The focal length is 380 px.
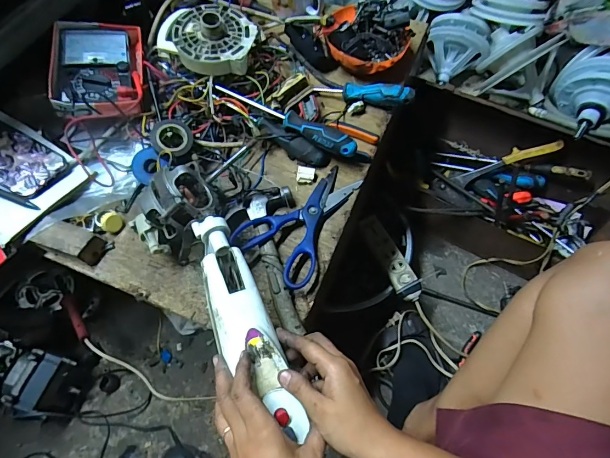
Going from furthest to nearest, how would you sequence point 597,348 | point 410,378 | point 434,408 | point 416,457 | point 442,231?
point 442,231 > point 410,378 > point 434,408 > point 597,348 > point 416,457

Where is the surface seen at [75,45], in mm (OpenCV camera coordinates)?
(-361, -288, 597)

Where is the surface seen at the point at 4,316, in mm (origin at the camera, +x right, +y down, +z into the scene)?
(-568, 165, 717)

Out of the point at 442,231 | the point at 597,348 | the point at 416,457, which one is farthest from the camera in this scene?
the point at 442,231

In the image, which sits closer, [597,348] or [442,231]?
[597,348]

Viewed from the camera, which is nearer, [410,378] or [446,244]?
[410,378]

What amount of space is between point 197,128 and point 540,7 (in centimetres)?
67.2

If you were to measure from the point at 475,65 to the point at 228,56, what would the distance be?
505mm

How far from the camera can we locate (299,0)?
0.699 m

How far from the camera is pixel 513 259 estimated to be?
760 millimetres

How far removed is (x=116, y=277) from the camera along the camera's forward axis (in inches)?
20.20

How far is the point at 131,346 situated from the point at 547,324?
0.746 meters

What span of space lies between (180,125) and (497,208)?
1.873ft

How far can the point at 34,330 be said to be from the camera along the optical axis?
702 millimetres

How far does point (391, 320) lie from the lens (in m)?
0.735

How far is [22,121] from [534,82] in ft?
2.875

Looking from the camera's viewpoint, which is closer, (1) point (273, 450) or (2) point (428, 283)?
(1) point (273, 450)

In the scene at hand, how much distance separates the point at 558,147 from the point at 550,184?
0.106 m

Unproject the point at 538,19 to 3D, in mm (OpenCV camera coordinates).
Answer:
(413, -370, 672)

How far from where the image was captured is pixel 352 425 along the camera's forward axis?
1.113 ft

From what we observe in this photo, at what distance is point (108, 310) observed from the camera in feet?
2.687

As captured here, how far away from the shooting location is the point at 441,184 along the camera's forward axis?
2.679ft

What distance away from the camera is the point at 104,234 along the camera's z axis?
0.540 meters
